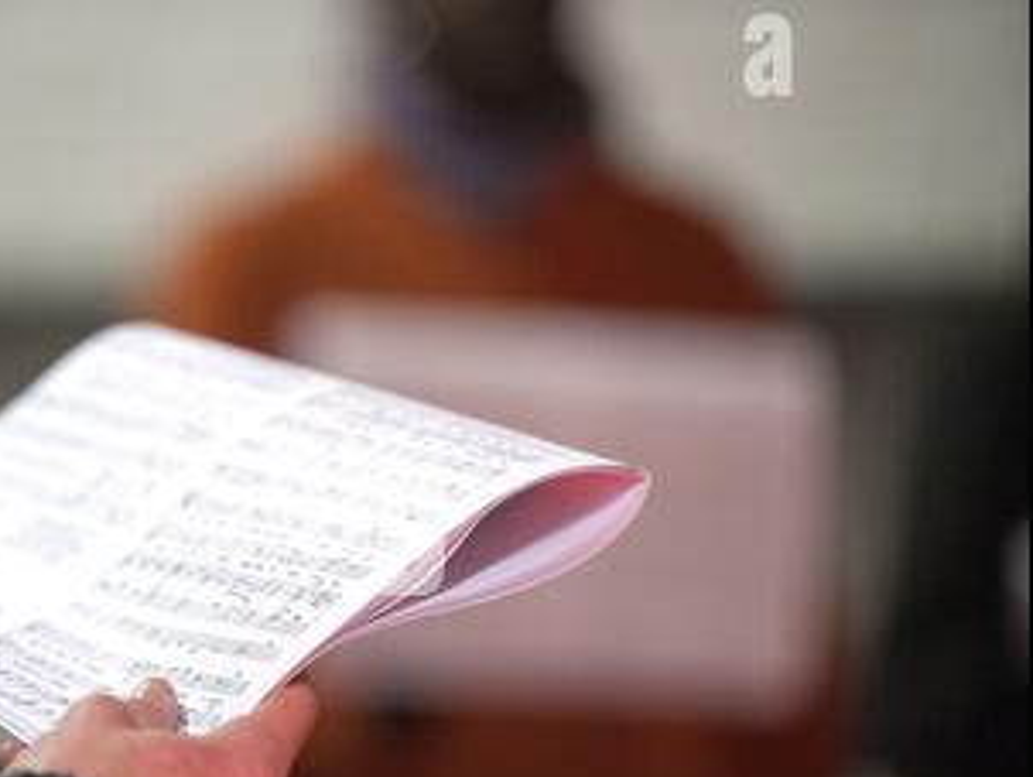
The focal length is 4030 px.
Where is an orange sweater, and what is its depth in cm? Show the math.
Pixel: (449, 248)
Opposite edges: (182, 255), (730, 248)
Size in the image = sqrt((730 - 182)^2 + (255 - 248)^2) = 548 px
Actual size ≈ 42.0 cm
Distance from the camera = focal length * actual size / size in the image = 4030 * 42.0 / 548 = 308.9 cm
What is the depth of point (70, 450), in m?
1.984
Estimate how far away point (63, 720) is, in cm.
181.2
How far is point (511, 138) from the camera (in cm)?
313.1
